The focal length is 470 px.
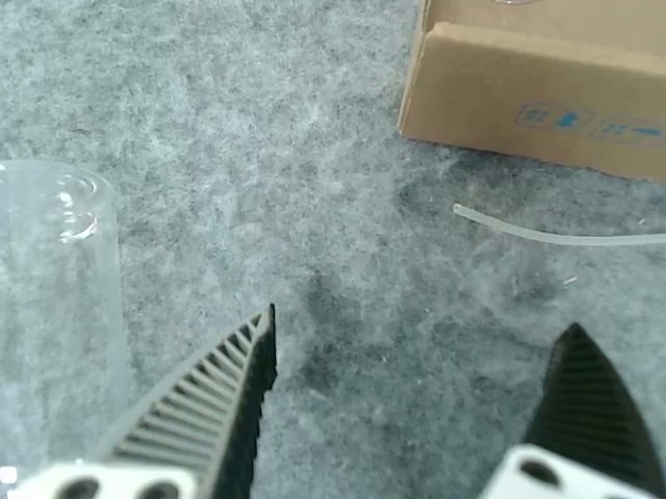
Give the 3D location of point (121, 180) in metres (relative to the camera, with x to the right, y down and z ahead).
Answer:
(-0.072, -0.025, 0.161)

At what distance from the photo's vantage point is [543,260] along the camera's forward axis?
0.473 feet

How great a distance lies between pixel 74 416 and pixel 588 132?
0.170m

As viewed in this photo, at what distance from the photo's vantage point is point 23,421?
0.472 ft

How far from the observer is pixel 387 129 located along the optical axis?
0.515 feet

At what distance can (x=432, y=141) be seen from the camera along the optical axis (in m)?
0.151

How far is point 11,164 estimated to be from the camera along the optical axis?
0.537 ft

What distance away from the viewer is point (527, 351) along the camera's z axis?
0.139 metres

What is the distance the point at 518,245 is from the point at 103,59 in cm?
15.8

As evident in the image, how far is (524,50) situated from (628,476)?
3.39 inches

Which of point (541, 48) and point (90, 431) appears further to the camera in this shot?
point (90, 431)

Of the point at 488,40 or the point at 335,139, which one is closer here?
the point at 488,40

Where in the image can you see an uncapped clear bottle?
(57, 301)

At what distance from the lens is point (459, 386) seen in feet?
0.456

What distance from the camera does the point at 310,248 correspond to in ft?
0.495

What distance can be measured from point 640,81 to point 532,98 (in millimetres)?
23

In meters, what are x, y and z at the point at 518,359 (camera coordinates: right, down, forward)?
(0.055, 0.031, 0.139)
